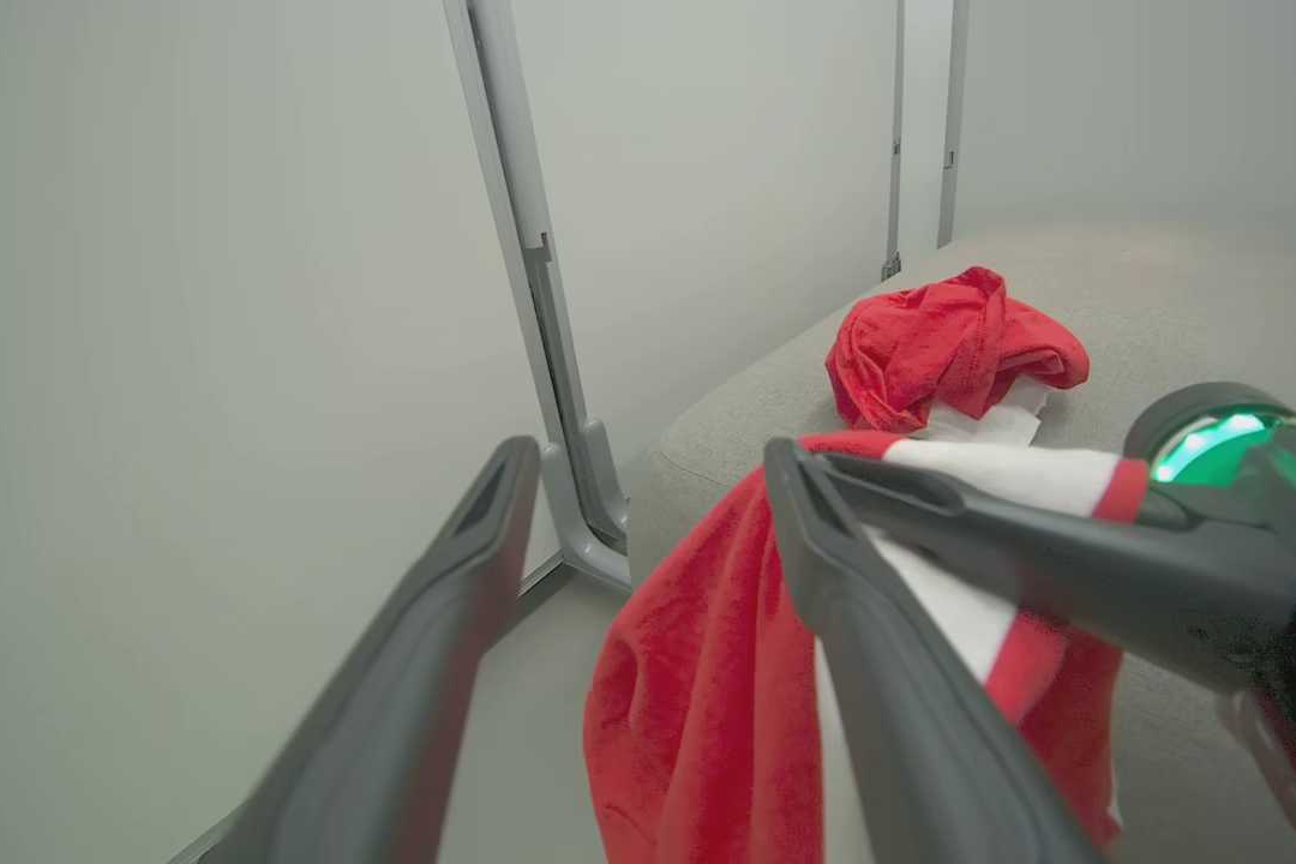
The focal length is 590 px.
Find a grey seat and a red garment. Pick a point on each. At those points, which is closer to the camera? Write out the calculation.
Grey seat: pixel (1194, 304), depth ≈ 59.4 cm
Red garment: pixel (943, 340), depth ≈ 41.7 cm
Compare the depths: 41.7 < 59.4
Closer to the camera: red garment
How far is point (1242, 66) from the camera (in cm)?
87.0
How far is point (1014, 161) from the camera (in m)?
1.15
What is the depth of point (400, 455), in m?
0.62
